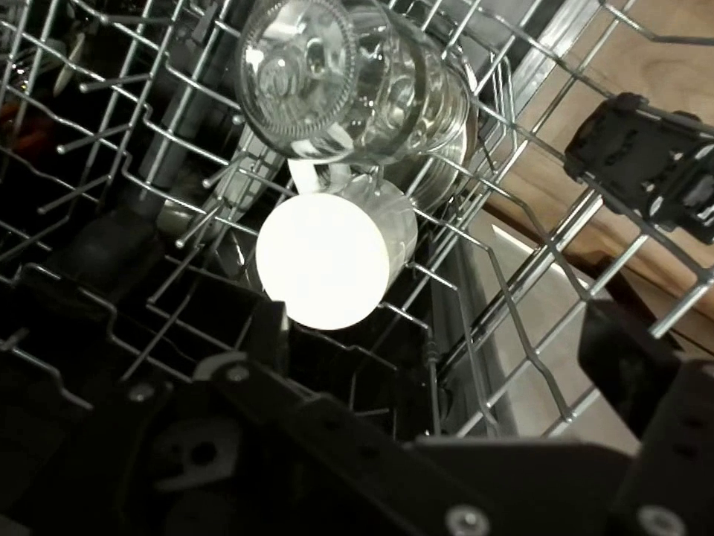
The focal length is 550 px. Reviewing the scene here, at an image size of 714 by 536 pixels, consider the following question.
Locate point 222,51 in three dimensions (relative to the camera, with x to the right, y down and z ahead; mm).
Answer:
(-88, -141, 353)

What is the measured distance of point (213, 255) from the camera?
43.0 centimetres

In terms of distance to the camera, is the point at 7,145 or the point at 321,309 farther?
the point at 7,145

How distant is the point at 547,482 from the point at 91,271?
33.9 centimetres

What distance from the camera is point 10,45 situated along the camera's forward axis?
0.388 m

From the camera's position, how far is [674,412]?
0.098 meters

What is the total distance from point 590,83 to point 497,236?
1.624 feet

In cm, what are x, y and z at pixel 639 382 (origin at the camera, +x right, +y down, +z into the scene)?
(6.8, 2.7, 13.4)

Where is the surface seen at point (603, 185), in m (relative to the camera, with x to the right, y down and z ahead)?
(0.139, -0.047, 0.315)

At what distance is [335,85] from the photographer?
0.226 meters

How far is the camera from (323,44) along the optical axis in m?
0.221

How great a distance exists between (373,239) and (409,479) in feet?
0.759

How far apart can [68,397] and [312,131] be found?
20.8 cm

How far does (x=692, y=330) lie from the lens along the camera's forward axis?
1.011m

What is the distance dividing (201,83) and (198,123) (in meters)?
0.030

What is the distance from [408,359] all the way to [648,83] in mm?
749

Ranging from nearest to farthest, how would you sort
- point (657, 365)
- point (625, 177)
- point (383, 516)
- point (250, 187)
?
point (383, 516)
point (657, 365)
point (625, 177)
point (250, 187)

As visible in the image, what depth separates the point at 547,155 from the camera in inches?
39.42

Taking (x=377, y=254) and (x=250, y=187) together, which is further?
(x=250, y=187)

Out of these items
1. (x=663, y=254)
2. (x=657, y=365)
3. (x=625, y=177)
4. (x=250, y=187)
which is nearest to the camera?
(x=657, y=365)

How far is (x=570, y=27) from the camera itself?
70.5 cm

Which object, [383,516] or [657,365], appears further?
[657,365]

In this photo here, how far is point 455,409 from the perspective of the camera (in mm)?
389
